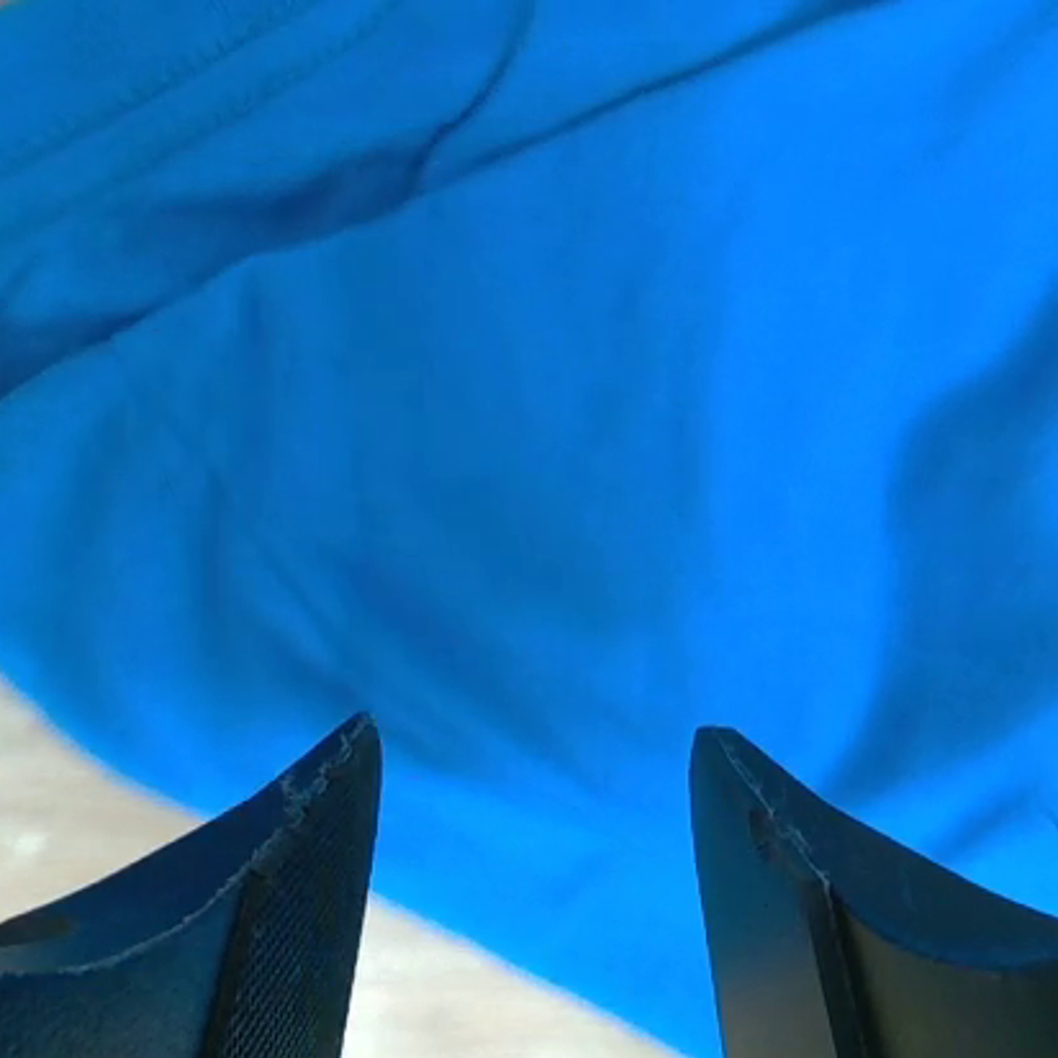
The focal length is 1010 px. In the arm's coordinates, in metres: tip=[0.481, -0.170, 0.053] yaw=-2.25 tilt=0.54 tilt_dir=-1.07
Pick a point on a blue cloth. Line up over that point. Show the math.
Blue cloth: pixel (874, 386)
Spot straight below the gripper: (508, 671)
Offset right in the picture ≈ 0.061 m
Offset up in the picture ≈ 0.047 m
Picture right, in the arm's axes = (cos(yaw), sin(yaw)) = (cos(-2.25), sin(-2.25)) = (-0.628, -0.778)
Picture up, in the arm's axes = (-sin(yaw), cos(yaw)) = (0.778, -0.628)
Move = offset right × picture right + offset up × picture up = 0.061 × (-0.628, -0.778) + 0.047 × (0.778, -0.628) = (-0.002, -0.077) m
New position = tip + move = (0.481, -0.170) + (-0.002, -0.077) = (0.479, -0.247) m
Distance to move = √((-0.002)² + (-0.077)²) = 0.077 m
Lined up already (within 0.02 m)? 0.077 ≥ 0.02, so no
